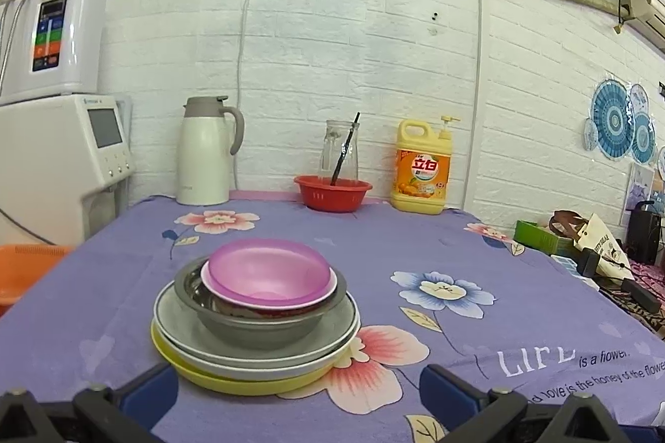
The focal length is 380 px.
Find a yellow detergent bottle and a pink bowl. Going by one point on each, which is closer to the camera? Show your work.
Yellow detergent bottle: at (423, 169), depth ~ 87.0 cm
Pink bowl: at (269, 271), depth ~ 34.3 cm
Compare the depths: 34.3 < 87.0
Answer: pink bowl
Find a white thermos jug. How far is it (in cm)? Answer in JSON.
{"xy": [206, 154], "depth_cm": 78.6}
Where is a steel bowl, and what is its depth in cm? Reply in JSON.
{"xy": [251, 326], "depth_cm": 25.4}
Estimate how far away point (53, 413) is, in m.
0.077
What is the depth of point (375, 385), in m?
0.284
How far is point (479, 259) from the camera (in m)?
0.596
